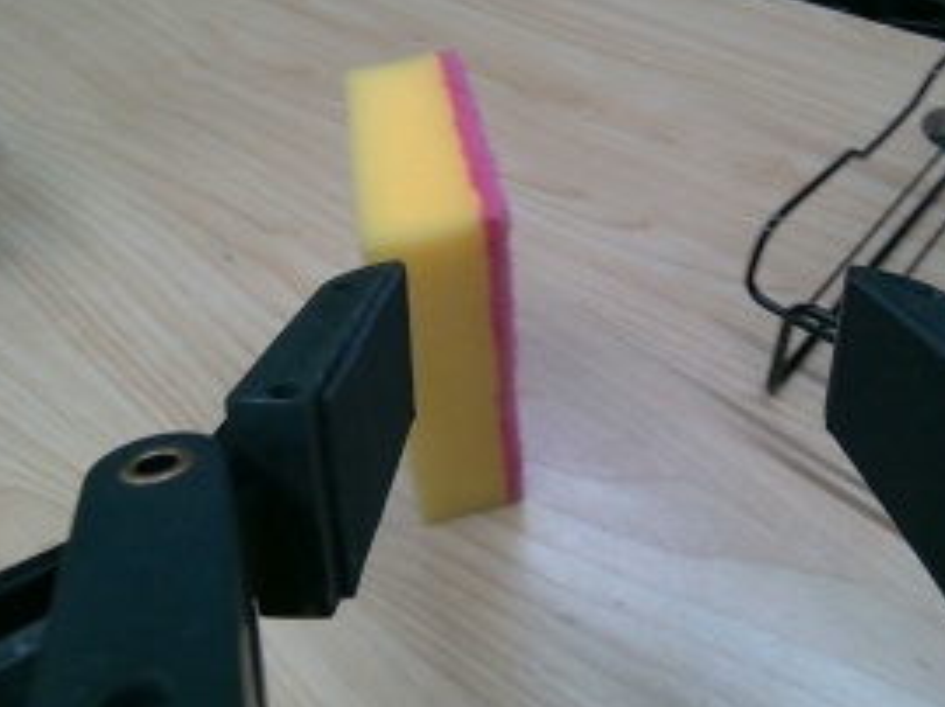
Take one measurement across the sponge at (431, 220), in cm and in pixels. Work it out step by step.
True size ≈ 12.2 cm
Endpoints: (399, 64), (492, 506)
Size in the image = √((492 - 399)² + (506 - 64)²) = 452 px
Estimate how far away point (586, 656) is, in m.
0.193
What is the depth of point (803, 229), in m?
0.310
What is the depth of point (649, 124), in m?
0.364
